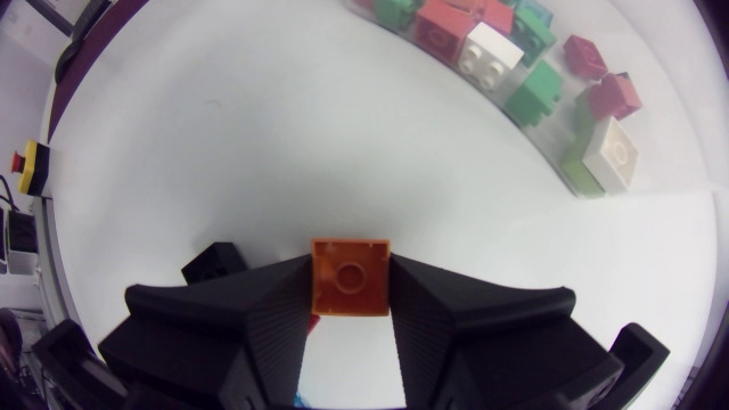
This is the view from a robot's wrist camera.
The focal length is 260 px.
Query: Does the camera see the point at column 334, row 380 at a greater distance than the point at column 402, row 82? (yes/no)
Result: no
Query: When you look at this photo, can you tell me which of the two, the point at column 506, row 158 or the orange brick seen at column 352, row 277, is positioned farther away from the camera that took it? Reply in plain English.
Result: The point at column 506, row 158 sits farther back.
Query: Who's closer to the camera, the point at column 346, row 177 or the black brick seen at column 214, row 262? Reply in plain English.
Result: The black brick seen at column 214, row 262 is closest.
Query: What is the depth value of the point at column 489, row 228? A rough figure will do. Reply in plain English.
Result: Maybe 5 inches.
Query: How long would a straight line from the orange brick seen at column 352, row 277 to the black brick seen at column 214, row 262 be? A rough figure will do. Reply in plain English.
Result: 3 inches or so.
